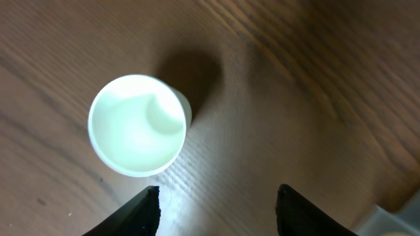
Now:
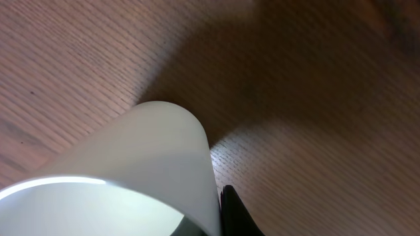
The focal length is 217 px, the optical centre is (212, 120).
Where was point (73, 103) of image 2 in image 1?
hidden
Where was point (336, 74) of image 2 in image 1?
[275, 98]
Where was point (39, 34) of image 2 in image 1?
[122, 72]
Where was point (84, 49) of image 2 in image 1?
hidden
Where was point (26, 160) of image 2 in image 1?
[79, 153]
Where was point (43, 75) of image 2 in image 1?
hidden
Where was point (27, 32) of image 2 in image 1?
[115, 70]
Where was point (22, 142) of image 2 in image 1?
[82, 139]
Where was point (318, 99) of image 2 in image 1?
[268, 110]
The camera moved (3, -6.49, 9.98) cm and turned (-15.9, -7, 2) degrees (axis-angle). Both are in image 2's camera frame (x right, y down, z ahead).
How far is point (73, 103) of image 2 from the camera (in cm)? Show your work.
Match in image 1: hidden, so can't triangulate
Estimated depth ≈ 14.8 cm
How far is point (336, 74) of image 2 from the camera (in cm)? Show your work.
Match in image 1: (275, 98)
Lens distortion: small
With the camera's turn undone = (275, 98) rotated by (15.9, 7, -2) degrees = (309, 28)
Parallax in y = 28 − 74 = -46 px
Pixels from centre = 28 − 120 = -92 px
Depth = (focal length × move down − pixels from centre × move ahead) / parallax = (217 × (-6.49) − (-92) × 9.98) / (-46) = (-1408.33 − (-918.16)) / (-46) = -490.17 / (-46) = 10.7 cm
